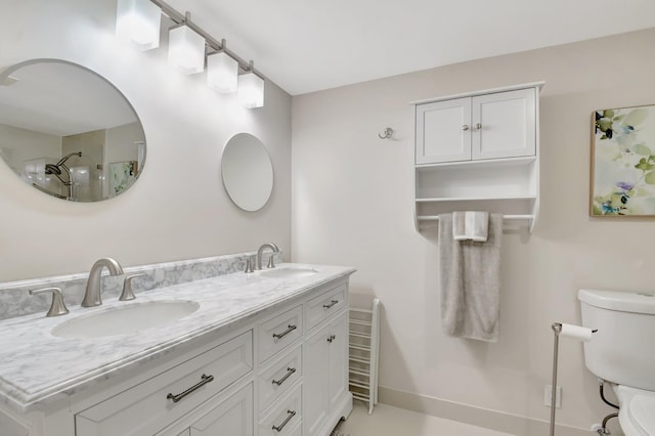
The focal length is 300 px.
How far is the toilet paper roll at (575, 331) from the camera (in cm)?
137.7
